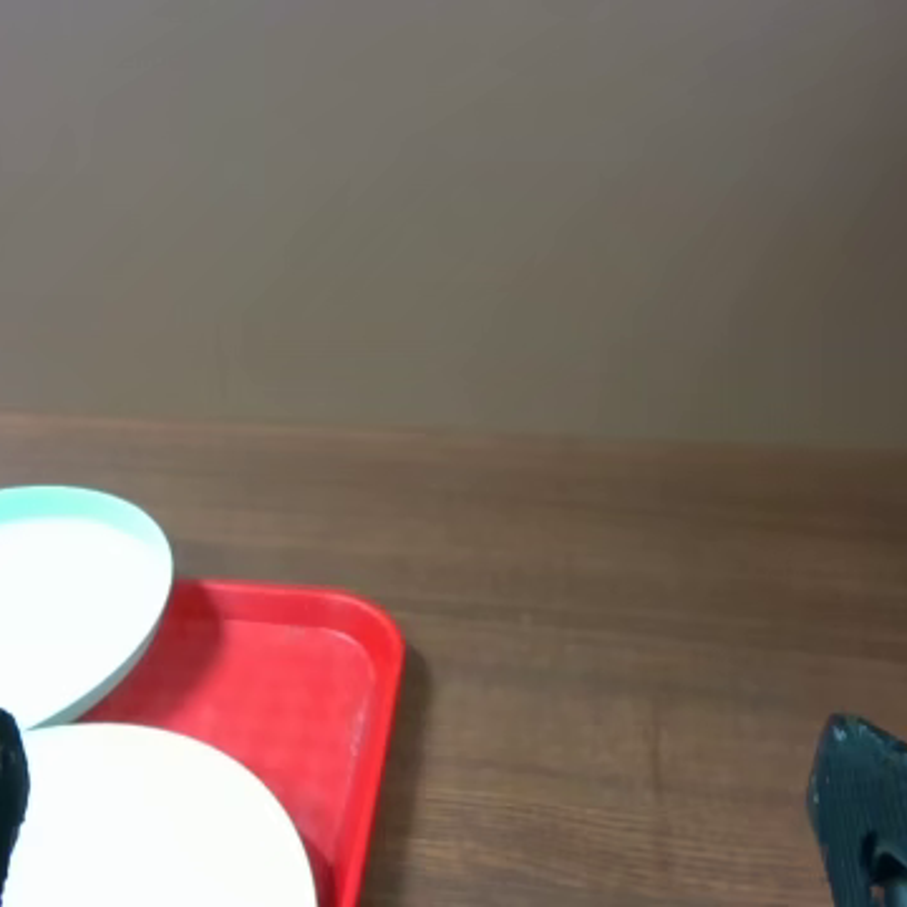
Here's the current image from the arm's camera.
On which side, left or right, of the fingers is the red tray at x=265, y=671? left
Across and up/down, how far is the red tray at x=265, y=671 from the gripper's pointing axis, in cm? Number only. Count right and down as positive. -7.2, 18.0
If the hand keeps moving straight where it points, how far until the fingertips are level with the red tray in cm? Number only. 23.0
